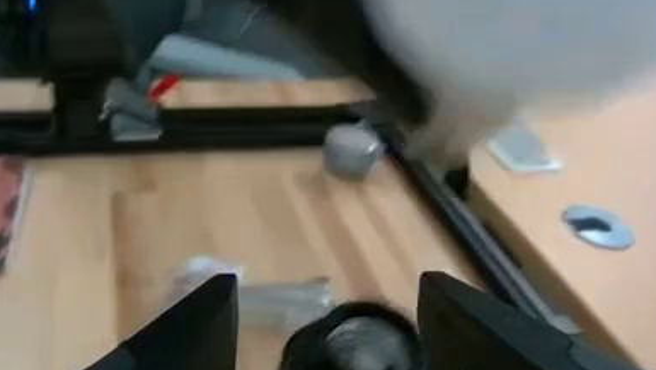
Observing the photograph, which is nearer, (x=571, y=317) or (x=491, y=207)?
(x=571, y=317)

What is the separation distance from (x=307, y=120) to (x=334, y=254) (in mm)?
220

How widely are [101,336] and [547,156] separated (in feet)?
1.829

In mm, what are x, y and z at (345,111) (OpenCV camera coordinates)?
(20, -91, 704)

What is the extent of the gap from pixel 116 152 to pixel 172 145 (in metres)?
0.059

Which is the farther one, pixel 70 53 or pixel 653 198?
pixel 653 198

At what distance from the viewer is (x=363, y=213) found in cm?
58.0

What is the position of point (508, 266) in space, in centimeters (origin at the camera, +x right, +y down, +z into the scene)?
(16.6, 7.6, 52.8)

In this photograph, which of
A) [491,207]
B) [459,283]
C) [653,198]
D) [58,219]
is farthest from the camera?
[653,198]

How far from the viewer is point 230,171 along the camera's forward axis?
598 mm

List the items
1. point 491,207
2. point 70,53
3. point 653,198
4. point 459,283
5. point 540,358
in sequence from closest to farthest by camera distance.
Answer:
point 540,358, point 459,283, point 70,53, point 491,207, point 653,198

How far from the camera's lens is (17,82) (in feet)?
2.172

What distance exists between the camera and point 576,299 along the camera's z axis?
51.9cm

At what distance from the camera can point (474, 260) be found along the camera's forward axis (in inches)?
21.34

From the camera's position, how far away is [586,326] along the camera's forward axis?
0.503m

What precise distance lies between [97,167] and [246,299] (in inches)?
9.17

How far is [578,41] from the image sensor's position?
85mm

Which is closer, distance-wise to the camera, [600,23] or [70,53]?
[600,23]

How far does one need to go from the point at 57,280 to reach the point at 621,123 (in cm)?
79.2

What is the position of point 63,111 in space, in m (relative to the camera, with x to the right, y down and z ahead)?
(-0.271, -0.075, 0.561)

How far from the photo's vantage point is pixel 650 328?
502 millimetres

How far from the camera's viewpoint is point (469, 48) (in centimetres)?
8.7

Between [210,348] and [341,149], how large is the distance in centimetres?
54.6
